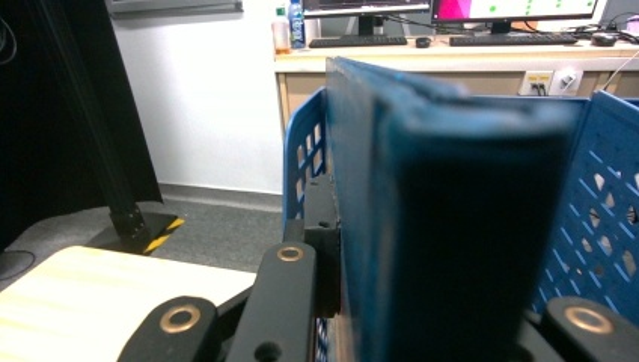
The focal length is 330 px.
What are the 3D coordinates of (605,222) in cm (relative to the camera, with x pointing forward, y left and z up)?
(16.9, -15.0, -2.2)

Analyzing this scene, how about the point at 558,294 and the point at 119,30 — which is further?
the point at 119,30

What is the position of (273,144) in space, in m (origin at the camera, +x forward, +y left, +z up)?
(1.521, 0.208, 0.172)

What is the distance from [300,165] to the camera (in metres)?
0.189

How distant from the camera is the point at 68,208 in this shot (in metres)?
1.479

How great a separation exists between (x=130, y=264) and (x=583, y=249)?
530mm

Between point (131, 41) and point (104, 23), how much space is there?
0.887ft

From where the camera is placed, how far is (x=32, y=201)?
140.8 centimetres

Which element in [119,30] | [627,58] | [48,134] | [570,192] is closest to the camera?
[570,192]

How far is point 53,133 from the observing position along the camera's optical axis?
131.4cm

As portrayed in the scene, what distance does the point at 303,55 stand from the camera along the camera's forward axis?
1.338 meters

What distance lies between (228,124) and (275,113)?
24.7 centimetres

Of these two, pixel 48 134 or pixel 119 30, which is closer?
pixel 48 134

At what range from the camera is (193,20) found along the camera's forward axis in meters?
1.323

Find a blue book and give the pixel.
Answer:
[452,227]

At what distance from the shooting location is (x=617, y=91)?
1103 millimetres

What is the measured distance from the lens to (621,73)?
3.518ft

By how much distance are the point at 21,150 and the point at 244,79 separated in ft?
3.030
